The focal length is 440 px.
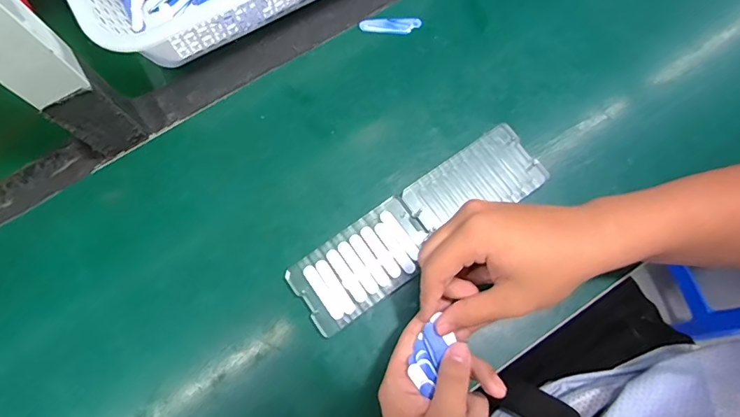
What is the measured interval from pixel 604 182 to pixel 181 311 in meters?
0.400

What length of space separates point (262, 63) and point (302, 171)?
122mm

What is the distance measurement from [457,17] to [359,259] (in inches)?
10.66

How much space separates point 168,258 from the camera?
393mm

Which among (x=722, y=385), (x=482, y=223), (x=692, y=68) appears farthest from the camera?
(x=692, y=68)

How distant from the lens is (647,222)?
0.981 feet

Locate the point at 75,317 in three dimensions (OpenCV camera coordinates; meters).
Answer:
(-0.255, 0.094, 0.385)

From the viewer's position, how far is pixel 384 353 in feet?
1.225

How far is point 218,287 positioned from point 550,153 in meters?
0.326

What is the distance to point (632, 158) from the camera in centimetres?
42.1

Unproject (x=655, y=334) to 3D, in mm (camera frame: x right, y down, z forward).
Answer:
(322, 142, 501)

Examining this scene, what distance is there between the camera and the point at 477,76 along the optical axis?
0.441 meters

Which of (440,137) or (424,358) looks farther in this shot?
(440,137)

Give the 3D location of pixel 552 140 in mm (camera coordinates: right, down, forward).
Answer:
(173, -64, 422)

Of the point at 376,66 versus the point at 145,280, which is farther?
the point at 376,66

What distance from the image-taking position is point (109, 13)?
41.2 cm

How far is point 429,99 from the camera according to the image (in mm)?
435

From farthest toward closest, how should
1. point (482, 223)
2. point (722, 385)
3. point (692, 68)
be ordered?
point (692, 68) → point (722, 385) → point (482, 223)

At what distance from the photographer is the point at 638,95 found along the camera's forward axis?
1.442ft

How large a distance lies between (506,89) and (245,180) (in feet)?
0.878

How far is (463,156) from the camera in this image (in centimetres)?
41.7

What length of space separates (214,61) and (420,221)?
262 millimetres

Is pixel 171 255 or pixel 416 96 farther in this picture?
pixel 416 96
